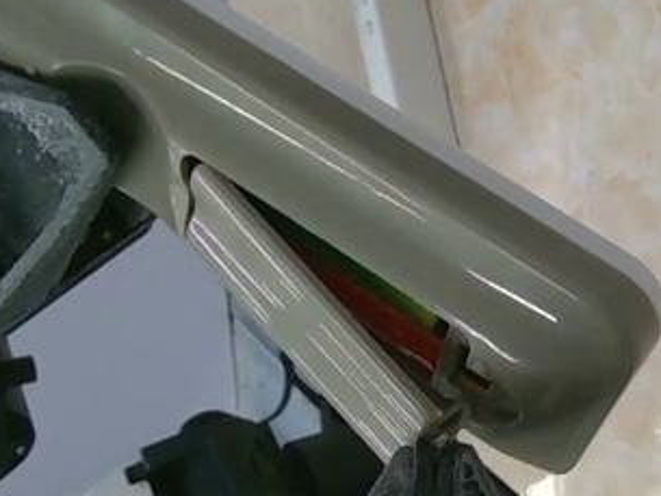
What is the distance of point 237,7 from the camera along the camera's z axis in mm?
691

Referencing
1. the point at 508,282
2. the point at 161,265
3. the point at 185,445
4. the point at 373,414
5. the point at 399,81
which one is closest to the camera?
the point at 508,282

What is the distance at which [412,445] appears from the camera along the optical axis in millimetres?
138

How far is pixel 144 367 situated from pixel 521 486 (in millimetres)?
454

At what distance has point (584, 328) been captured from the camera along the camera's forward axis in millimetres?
126

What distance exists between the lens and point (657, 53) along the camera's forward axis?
0.32 meters

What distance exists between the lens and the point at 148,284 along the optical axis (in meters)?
0.82

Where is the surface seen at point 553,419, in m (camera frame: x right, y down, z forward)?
(0.034, 0.026, 0.137)

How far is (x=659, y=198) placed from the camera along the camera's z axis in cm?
33.2

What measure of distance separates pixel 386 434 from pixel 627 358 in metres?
0.04

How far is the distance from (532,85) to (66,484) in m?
0.60

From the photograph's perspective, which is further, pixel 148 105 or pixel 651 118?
pixel 651 118

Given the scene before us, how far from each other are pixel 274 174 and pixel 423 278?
0.091 ft

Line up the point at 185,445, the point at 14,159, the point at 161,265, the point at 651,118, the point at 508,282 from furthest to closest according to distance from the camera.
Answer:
the point at 161,265 → the point at 185,445 → the point at 651,118 → the point at 14,159 → the point at 508,282

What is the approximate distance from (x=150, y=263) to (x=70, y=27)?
0.67m

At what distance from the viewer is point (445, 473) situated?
0.12 m

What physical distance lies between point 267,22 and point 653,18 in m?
0.36

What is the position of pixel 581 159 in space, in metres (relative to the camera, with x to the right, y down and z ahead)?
(0.101, -0.036, 0.370)

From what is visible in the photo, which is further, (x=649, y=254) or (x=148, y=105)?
(x=649, y=254)

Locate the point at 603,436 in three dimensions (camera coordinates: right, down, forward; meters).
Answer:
(0.118, 0.081, 0.388)

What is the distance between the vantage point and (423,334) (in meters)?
0.15

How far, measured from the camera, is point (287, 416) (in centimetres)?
74.7

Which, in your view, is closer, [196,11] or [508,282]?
[508,282]
